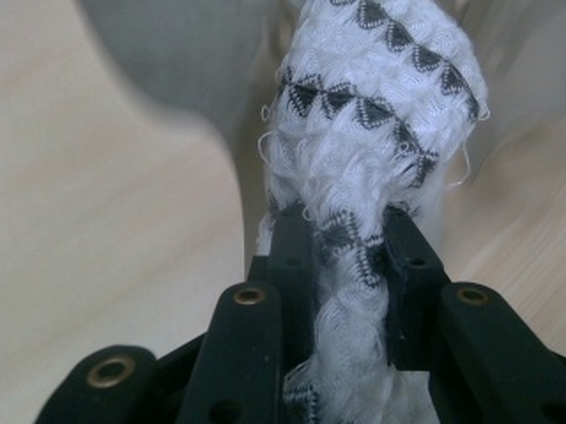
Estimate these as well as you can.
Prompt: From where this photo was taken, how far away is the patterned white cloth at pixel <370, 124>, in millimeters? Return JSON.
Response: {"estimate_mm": 94}

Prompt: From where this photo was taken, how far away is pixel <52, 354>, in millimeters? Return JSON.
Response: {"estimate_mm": 168}

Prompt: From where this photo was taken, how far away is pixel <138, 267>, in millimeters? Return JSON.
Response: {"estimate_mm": 185}

